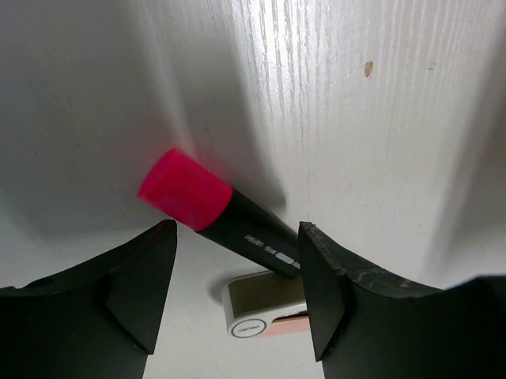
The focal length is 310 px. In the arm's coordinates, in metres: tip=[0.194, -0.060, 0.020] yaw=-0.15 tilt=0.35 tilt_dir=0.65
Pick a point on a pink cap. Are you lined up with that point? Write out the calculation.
Pink cap: pixel (178, 185)
Spot straight below the gripper: (235, 227)
Error right in the picture ≈ -0.024 m
Error up in the picture ≈ 0.029 m
Picture right, in the arm's axes = (cos(yaw), sin(yaw)) = (cos(-0.15), sin(-0.15)) = (0.989, -0.149)
Picture up, in the arm's axes = (-sin(yaw), cos(yaw)) = (0.149, 0.989)
Move = error right × picture right + error up × picture up = -0.024 × (0.989, -0.149) + 0.029 × (0.149, 0.989) = (-0.019, 0.032) m
Target = tip + move = (0.194, -0.060) + (-0.019, 0.032) = (0.175, -0.028) m
Length of the move = √((-0.019)² + 0.032²) = 0.037 m
Lined up (within 0.02 m)? 0.037 ≥ 0.02, so no
